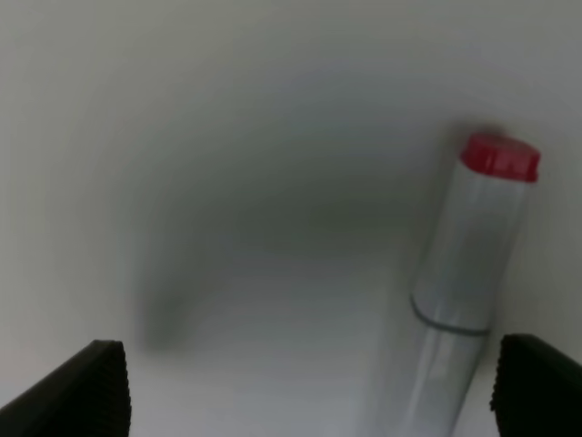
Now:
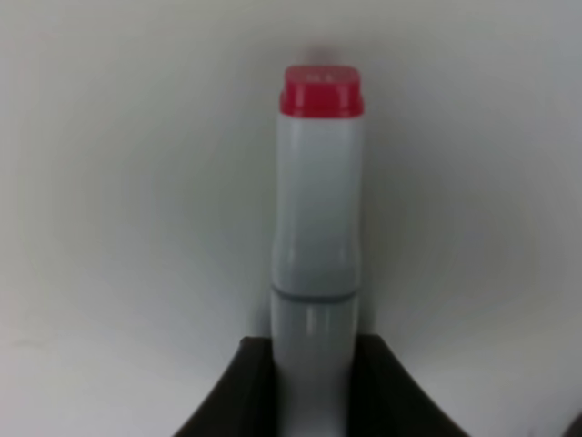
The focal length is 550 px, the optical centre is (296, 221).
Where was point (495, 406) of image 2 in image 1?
out of view
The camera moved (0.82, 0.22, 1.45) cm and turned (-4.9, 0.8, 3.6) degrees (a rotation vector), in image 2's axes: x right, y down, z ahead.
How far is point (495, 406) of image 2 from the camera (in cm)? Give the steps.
Match in image 1: out of view, so can't triangulate
Depth by eye ≈ 12.1 cm
